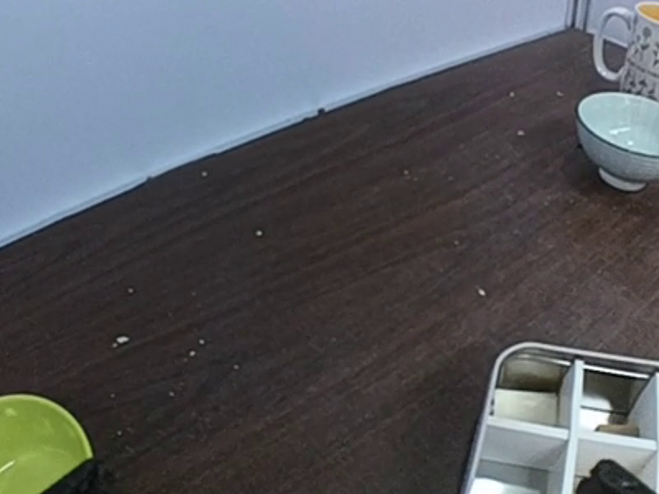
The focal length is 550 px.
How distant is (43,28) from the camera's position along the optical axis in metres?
0.406

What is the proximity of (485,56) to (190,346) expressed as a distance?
1.763ft

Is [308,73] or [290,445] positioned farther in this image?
[308,73]

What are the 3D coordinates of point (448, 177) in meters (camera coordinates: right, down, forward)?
(0.106, -0.062, 0.481)

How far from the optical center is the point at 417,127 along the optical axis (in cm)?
54.8

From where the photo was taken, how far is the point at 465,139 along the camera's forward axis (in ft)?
1.722

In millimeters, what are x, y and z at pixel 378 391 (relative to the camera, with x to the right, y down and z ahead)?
(29, 87, 324)

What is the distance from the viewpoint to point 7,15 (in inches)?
15.01

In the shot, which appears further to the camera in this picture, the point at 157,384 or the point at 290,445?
the point at 157,384

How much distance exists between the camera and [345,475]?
285 millimetres

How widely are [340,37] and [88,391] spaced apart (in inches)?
17.38

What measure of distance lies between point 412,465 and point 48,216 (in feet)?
1.340

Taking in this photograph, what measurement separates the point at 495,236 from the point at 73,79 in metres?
0.386

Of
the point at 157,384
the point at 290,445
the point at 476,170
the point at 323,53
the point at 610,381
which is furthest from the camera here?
the point at 323,53

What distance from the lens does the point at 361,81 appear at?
24.63 inches

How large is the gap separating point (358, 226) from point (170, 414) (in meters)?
0.206

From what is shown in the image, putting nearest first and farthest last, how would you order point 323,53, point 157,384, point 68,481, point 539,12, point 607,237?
point 68,481 → point 157,384 → point 607,237 → point 323,53 → point 539,12

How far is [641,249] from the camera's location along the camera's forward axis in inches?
15.36

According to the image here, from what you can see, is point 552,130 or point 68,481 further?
point 552,130

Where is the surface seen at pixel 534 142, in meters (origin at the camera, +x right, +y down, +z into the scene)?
(0.202, -0.101, 0.512)

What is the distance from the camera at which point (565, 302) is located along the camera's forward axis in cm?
36.1

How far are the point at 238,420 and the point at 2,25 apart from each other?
367mm

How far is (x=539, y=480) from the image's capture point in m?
0.248
